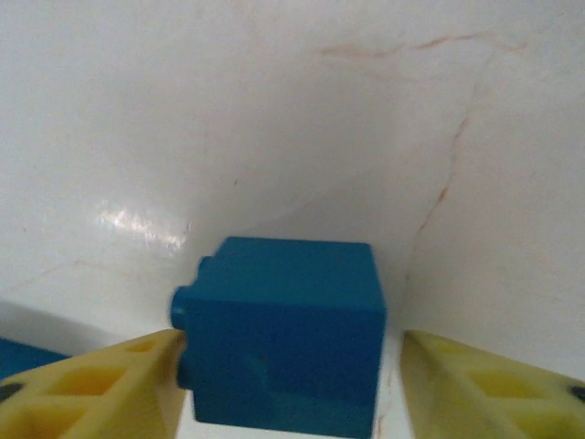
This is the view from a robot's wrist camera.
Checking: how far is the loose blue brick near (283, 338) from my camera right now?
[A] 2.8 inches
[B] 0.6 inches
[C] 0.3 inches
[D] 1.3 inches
A
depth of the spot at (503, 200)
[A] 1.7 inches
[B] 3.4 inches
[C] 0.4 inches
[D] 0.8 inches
B
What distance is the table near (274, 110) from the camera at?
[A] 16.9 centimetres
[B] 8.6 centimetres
B
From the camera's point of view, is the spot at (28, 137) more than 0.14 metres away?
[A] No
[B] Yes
A
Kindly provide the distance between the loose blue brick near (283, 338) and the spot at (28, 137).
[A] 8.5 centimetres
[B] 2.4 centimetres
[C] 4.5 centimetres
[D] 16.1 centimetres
A
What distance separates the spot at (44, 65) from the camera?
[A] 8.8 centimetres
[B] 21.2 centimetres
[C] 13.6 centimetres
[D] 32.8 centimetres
A
